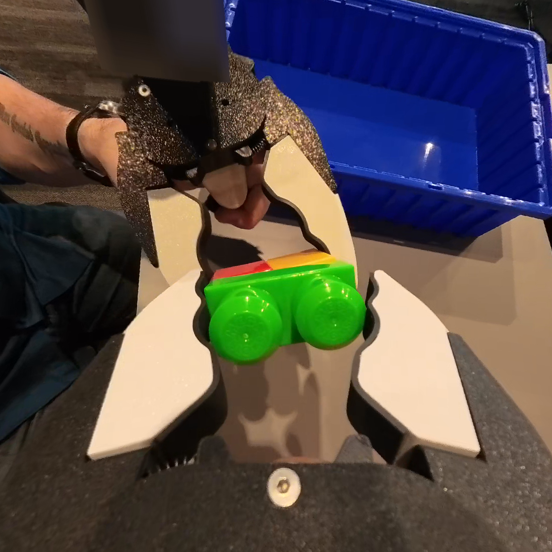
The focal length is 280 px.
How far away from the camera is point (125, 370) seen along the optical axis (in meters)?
0.078

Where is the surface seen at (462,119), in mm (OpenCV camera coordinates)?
(309, -256, 455)

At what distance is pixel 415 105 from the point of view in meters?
0.458

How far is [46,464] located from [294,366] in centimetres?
29.2

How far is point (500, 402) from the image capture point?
6.4 cm

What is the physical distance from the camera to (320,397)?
1.063ft

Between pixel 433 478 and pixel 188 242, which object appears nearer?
pixel 433 478

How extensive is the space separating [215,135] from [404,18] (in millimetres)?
404

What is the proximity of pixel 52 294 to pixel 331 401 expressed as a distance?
460 millimetres

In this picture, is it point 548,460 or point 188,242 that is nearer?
point 548,460

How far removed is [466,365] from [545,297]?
1.473 ft

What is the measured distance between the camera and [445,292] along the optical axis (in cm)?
37.0

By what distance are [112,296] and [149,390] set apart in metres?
0.533

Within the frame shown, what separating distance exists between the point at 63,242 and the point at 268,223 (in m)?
0.349

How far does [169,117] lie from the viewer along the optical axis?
0.152 metres

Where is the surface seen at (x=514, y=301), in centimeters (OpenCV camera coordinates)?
(33.4, 3.5, 37.2)

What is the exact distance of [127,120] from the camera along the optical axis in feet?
0.499

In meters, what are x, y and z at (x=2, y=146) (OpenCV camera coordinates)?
(-0.284, -0.135, 0.320)

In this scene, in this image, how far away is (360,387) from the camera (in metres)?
0.069

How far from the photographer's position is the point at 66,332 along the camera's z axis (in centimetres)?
49.1
